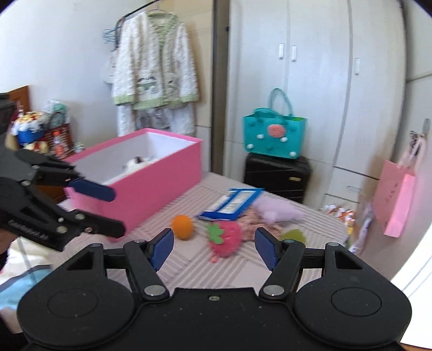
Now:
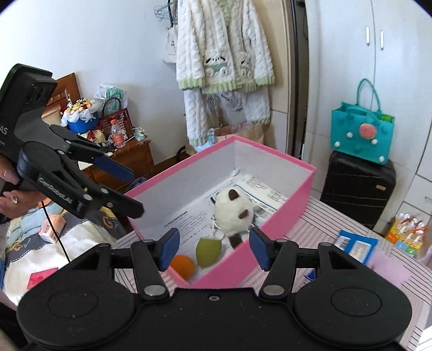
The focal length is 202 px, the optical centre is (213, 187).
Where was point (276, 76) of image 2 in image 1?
[201, 94]
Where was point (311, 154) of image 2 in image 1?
[231, 161]
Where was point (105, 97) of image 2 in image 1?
[51, 112]
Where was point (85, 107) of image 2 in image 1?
[34, 118]
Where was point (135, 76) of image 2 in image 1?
[79, 94]
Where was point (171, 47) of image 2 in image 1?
[112, 69]
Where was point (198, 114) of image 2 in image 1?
[128, 128]
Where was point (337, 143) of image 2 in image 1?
[250, 145]
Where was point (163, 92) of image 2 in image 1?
[101, 111]
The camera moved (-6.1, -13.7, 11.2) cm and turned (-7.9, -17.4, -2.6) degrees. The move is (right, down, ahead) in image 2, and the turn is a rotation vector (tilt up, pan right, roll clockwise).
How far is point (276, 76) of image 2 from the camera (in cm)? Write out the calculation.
In image 1: (201, 94)
Lens distortion: too large to triangulate
Depth by eye ≈ 107.9 cm
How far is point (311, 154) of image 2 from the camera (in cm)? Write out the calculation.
In image 1: (231, 161)
Lens distortion: too large to triangulate
Depth by eye ≈ 109.6 cm
